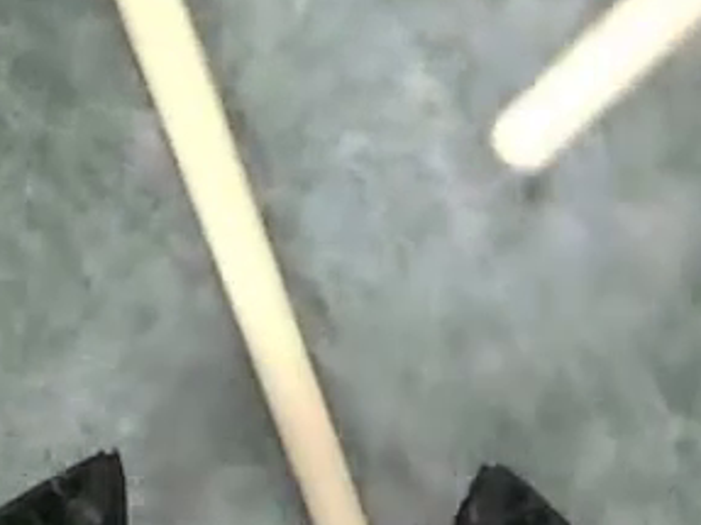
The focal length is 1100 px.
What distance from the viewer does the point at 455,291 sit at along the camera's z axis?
119 millimetres

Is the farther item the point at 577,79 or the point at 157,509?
the point at 157,509

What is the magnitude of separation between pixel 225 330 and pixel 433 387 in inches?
0.94

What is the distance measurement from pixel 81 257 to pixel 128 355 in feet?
0.042

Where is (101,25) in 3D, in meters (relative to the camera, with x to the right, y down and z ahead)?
(-0.023, -0.022, 0.103)

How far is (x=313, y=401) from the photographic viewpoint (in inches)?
4.76

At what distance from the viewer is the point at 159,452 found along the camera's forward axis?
0.126m

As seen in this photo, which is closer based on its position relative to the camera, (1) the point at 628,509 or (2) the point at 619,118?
(2) the point at 619,118

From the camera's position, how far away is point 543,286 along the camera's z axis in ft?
0.391

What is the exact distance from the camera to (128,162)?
4.30 inches

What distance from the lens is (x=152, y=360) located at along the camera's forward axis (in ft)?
0.394

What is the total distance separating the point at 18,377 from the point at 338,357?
3.6 centimetres

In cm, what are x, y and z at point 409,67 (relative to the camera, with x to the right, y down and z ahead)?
(0.5, -1.8, 10.7)

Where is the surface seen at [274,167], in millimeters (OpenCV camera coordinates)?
(-8, -10, 111)

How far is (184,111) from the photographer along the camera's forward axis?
105 mm

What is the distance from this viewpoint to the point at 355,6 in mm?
104

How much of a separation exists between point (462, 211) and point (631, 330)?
0.024m

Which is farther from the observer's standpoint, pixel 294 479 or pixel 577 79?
pixel 294 479

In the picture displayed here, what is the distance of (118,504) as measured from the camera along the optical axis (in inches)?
4.83

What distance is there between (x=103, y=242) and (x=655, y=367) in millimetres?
61
